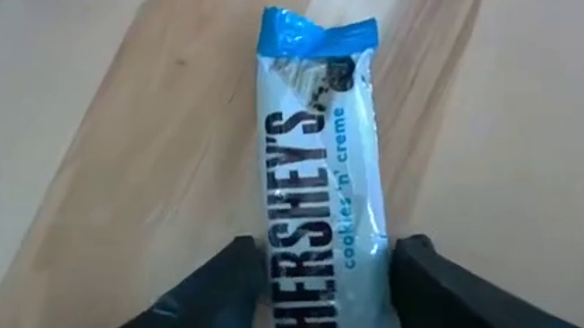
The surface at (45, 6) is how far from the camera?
4.4 in
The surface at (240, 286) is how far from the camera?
3.2 in
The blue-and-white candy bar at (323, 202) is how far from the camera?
3.6 in
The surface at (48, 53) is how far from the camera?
4.3 in
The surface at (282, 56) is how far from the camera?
3.8 in
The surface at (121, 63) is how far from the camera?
4.3 in
